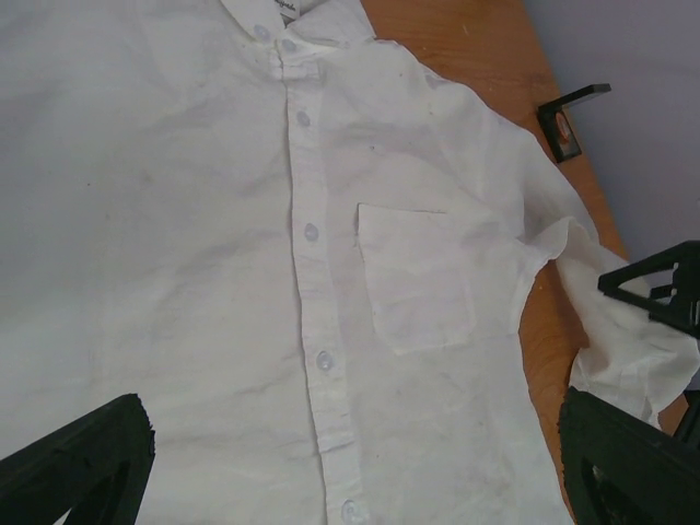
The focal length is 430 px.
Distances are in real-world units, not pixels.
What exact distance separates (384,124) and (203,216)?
0.193 metres

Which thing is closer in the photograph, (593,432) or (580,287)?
(593,432)

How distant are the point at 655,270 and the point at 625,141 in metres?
0.381

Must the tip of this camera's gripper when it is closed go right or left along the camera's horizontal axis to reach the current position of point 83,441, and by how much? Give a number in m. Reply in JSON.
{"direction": "left", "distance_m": 0.046}

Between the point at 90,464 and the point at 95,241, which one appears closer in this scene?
the point at 90,464

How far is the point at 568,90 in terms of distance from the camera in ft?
2.243

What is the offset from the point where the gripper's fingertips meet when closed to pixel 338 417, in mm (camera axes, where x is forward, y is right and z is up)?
(167, -6, -59)

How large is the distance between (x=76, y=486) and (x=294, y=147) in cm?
26.2

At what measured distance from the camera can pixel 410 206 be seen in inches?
14.23

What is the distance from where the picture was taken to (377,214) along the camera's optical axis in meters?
0.334

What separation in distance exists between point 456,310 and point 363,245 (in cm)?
10.4

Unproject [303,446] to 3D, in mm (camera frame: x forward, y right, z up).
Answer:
(244, -25, -105)

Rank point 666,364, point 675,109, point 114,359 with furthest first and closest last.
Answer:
point 675,109 → point 666,364 → point 114,359

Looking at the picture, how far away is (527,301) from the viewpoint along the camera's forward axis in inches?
17.03

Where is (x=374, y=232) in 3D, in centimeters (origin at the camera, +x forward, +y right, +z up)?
(32.7, 2.1, 2.4)

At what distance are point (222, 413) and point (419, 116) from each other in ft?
1.034

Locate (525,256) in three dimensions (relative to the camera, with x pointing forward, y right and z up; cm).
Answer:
(42.9, 18.0, 0.7)

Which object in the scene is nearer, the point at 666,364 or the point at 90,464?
the point at 90,464

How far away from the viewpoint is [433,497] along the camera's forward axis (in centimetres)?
28.6

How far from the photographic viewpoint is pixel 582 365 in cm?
45.2

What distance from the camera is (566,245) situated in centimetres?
44.5

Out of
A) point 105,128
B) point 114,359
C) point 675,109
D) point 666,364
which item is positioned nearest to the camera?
point 114,359

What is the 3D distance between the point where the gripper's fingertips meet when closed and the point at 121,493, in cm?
4.8

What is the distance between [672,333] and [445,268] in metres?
0.264

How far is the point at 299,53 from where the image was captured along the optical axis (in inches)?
13.13

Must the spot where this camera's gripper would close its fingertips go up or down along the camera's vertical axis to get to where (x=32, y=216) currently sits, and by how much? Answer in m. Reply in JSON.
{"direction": "up", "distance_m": 0.057}

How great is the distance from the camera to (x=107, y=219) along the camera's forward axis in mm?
217
